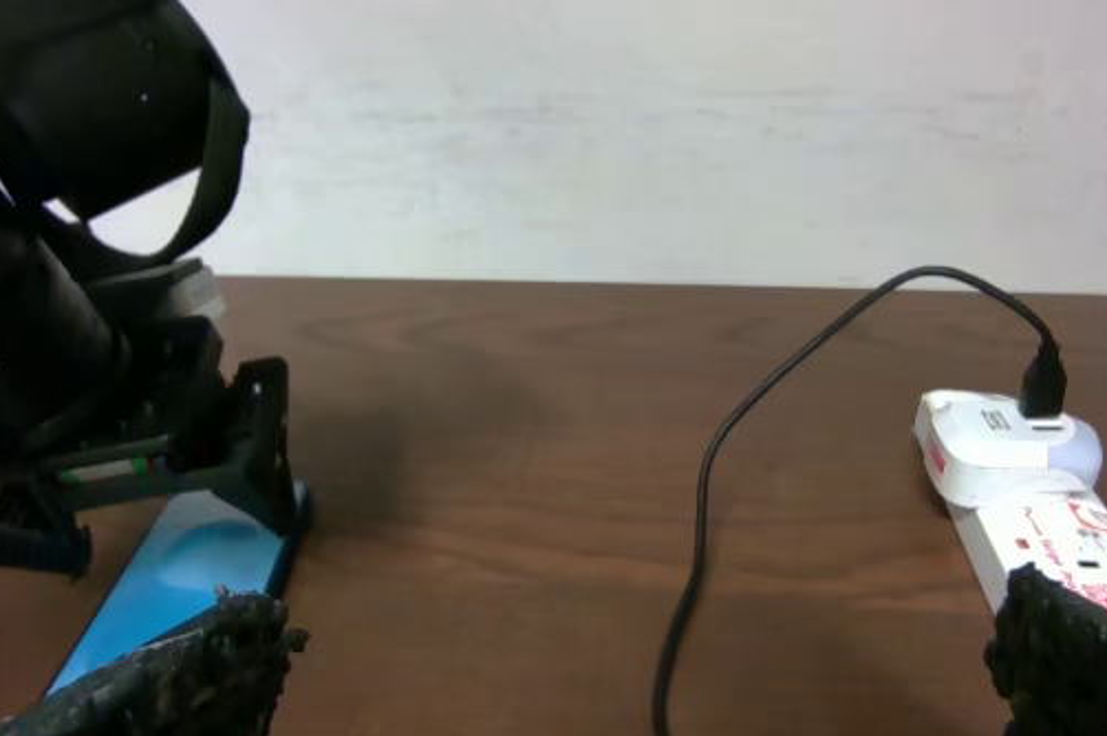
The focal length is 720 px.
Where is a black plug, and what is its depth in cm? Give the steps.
Location: (1046, 377)
Endpoints: (1038, 417), (1051, 343)
Apparent size = sqrt((1051 - 1038)**2 + (417 - 343)**2) = 75 px
Real size ~ 3.4 cm
Distance from the camera = focal length * real size / apparent size = 720 * 3.4 / 75 = 32.6 cm
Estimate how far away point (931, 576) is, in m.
0.324
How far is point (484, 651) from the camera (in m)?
0.297
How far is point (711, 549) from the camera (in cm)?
34.4
